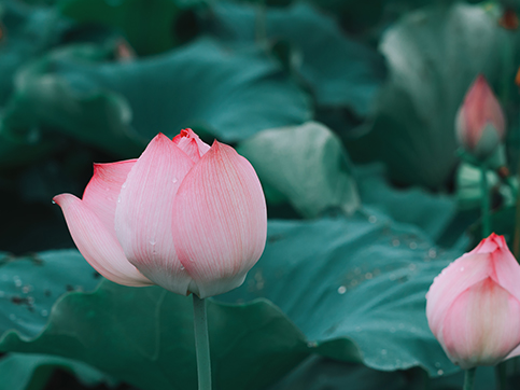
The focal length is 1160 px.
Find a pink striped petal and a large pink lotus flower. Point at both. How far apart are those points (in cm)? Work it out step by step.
Pink striped petal: pixel (154, 213), depth ≈ 76.3 cm
Large pink lotus flower: pixel (172, 217), depth ≈ 76.1 cm
Gap in the image plane ≈ 1.2 cm
Depth gap = 76.3 - 76.1 = 0.2 cm
Distance = √(gap in the image plane² + depth gap²) = √(1.2² + 0.2²) = 1.2 cm
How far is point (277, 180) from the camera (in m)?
1.368
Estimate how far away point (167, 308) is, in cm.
101.0
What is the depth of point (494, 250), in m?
0.835
